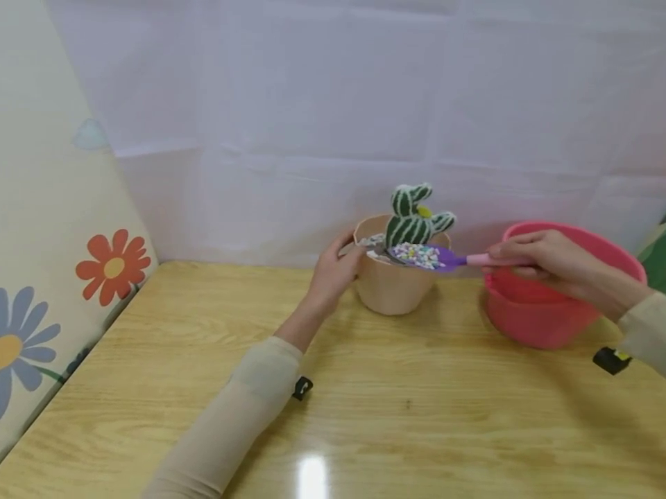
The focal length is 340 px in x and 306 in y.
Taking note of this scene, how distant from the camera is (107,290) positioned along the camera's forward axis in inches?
23.82

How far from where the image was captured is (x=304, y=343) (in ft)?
1.462

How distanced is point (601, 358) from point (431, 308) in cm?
29.3

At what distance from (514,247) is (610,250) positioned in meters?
0.219

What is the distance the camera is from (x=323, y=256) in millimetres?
523

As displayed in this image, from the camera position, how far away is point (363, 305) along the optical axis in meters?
0.650

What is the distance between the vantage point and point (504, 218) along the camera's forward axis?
0.641 meters

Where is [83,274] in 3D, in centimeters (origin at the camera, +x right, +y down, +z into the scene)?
(-38.7, 4.3, 55.3)

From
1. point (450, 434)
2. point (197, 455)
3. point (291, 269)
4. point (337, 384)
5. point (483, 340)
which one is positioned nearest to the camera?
point (197, 455)

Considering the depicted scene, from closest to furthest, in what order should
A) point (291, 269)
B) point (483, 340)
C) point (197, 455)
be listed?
point (197, 455)
point (483, 340)
point (291, 269)

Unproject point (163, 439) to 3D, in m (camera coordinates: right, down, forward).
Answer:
(-0.215, 0.267, 0.445)

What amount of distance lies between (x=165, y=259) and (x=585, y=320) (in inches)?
30.04

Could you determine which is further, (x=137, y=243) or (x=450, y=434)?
(x=137, y=243)

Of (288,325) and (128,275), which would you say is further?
(128,275)

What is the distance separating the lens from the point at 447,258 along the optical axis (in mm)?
507

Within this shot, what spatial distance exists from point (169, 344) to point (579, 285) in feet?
1.954

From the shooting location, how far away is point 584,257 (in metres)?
0.384

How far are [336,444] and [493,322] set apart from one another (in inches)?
14.55

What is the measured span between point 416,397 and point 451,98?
0.524 meters

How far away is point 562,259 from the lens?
39.4 centimetres

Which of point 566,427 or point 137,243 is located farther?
point 137,243

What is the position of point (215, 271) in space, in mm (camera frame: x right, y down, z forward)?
(-243, 50, 718)

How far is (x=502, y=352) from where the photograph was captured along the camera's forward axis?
575 mm
